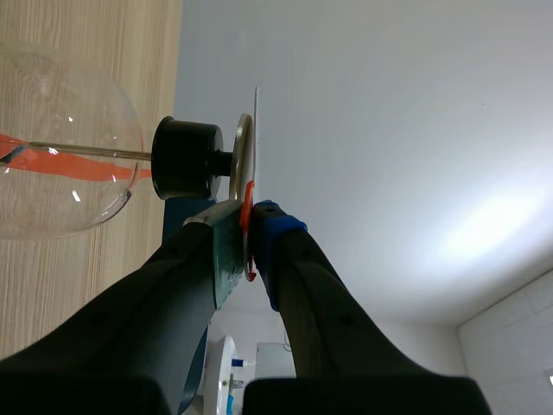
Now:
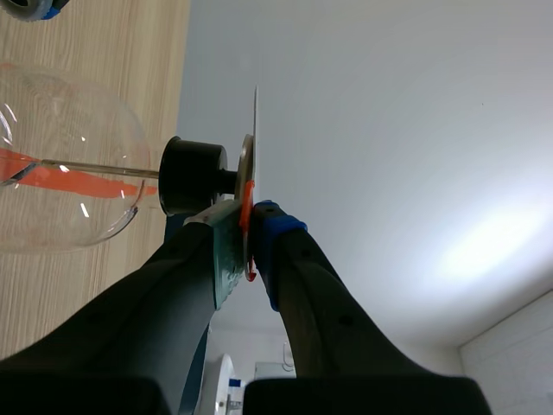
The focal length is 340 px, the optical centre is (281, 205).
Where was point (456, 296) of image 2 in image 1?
[456, 278]
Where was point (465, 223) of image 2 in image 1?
[466, 205]
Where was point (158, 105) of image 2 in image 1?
[153, 85]
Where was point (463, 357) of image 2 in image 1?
[461, 336]
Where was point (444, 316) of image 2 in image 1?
[443, 297]
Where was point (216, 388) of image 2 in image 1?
[219, 368]
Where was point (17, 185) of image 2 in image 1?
[8, 169]
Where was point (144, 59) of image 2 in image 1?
[137, 37]
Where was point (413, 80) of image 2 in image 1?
[415, 59]
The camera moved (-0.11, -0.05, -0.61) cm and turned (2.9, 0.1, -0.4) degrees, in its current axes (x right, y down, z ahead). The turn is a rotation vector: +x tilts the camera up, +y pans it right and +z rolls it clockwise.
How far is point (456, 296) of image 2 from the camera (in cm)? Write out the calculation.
Same point in image 1: (456, 278)
Lens distortion: small
Without the rotation = (456, 278) rotated by (-2.9, -0.1, 0.4) degrees = (457, 297)
Parallax in x = 457 - 456 = 1 px, too small to triangulate
Depth by eye ≈ 212.5 cm
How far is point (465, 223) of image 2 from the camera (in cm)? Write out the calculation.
Same point in image 1: (466, 205)
Lens distortion: small
Without the rotation = (466, 205) rotated by (-2.9, -0.1, 0.4) degrees = (465, 224)
Parallax in y = 224 - 223 = 1 px, too small to triangulate
Depth by eye ≈ 156.6 cm
